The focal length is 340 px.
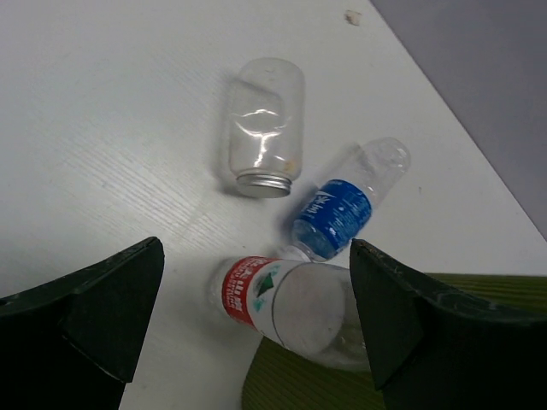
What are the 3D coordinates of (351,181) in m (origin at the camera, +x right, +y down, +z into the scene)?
(0.109, -0.034, 0.431)

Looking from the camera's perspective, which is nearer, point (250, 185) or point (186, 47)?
point (250, 185)

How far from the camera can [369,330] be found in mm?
118

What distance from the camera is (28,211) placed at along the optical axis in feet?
0.861

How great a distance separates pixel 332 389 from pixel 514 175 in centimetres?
58.4

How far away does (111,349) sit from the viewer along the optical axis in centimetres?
10.1

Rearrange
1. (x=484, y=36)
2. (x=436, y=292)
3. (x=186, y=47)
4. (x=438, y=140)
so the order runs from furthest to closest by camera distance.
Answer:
(x=438, y=140) > (x=484, y=36) > (x=186, y=47) > (x=436, y=292)

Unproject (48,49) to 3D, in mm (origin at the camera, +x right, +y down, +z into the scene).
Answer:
(-183, -133, 277)

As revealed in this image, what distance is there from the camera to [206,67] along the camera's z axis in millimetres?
347

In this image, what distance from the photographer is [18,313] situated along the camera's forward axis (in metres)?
0.065

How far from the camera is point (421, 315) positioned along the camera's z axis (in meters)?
0.078

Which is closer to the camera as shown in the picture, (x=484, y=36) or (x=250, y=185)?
(x=250, y=185)

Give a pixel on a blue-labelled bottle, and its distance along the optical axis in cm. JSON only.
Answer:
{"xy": [338, 212], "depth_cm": 34.4}

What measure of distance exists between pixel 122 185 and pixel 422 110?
459mm

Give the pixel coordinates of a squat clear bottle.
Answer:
[265, 124]

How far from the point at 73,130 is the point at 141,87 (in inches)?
2.88

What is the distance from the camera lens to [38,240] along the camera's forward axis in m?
0.264

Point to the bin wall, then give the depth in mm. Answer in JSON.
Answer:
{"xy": [282, 389], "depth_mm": 289}

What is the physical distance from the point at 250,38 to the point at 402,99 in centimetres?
25.9

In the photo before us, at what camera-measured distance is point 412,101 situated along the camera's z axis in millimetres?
514
